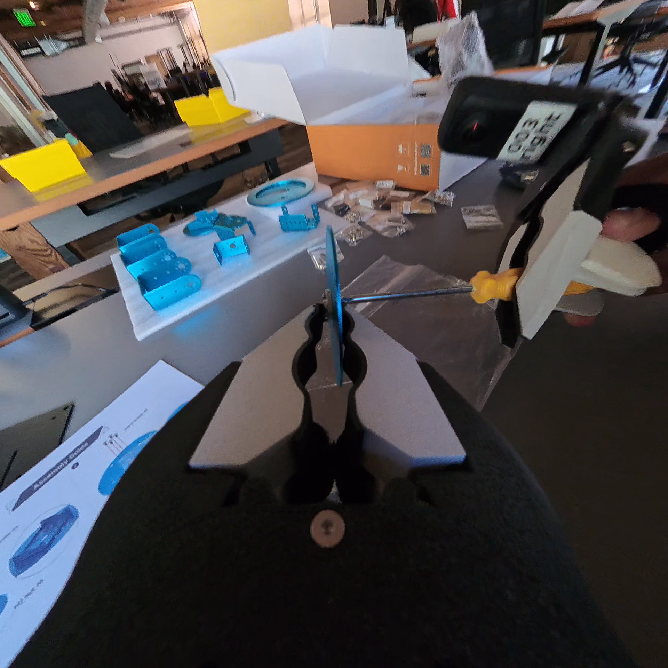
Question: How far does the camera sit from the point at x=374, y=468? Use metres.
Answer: 0.072 m

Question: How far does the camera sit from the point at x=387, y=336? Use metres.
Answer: 0.108 m

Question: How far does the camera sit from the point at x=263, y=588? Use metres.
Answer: 0.043 m

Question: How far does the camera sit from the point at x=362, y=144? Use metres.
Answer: 0.461 m

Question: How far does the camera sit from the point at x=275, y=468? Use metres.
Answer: 0.067 m

